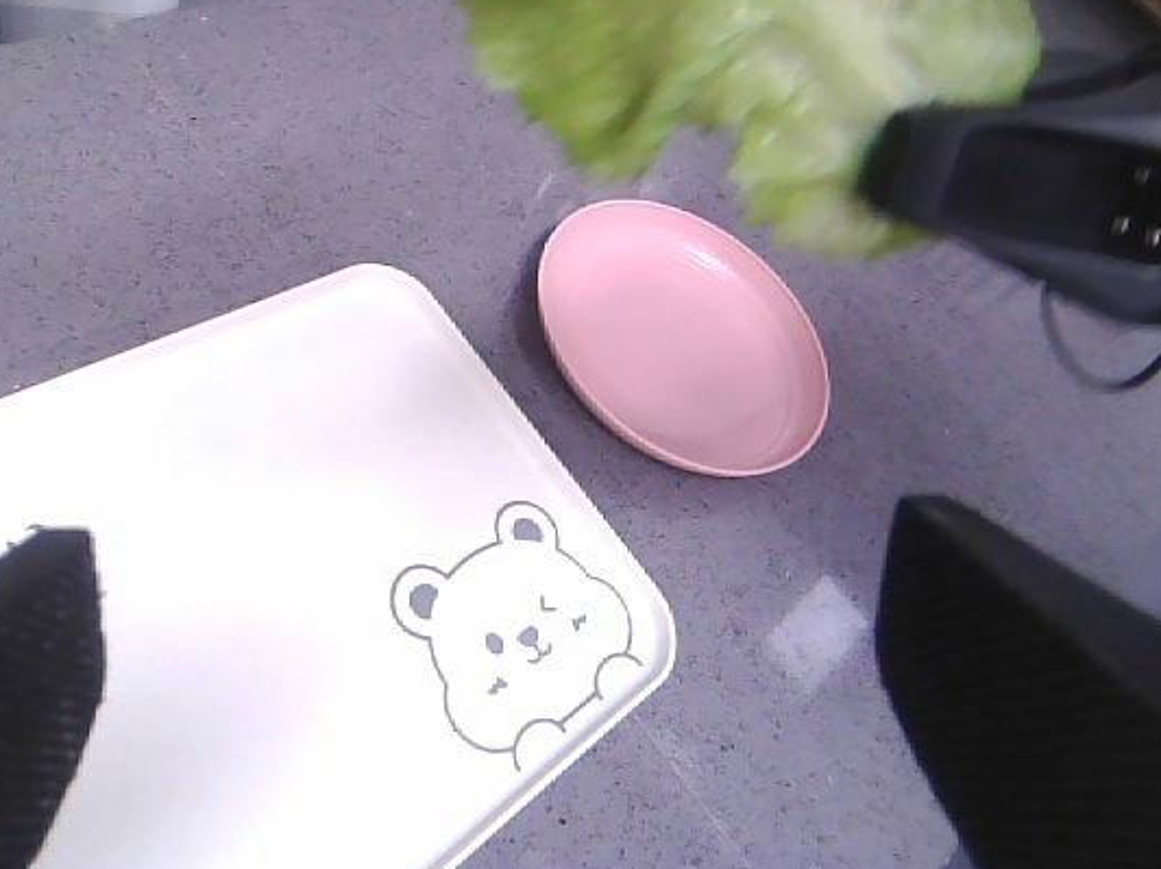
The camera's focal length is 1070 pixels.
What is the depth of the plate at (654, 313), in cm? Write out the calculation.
Physical size ≈ 19.7 cm
Edges: (563, 222), (799, 458)
Size in pixels = √((799 - 563)² + (458 - 222)²) = 334 px
Depth = focal length × physical size / size in pixels = 1070 × 19.7 / 334 = 63.1 cm
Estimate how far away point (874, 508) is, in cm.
65.1
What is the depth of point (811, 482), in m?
0.64
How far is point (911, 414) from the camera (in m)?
0.72
